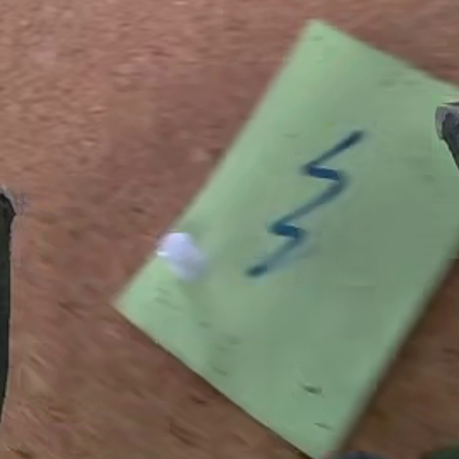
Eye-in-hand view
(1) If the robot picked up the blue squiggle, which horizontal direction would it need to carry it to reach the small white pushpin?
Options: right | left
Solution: left
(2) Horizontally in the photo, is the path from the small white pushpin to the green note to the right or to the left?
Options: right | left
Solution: right
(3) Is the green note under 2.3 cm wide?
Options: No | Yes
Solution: No
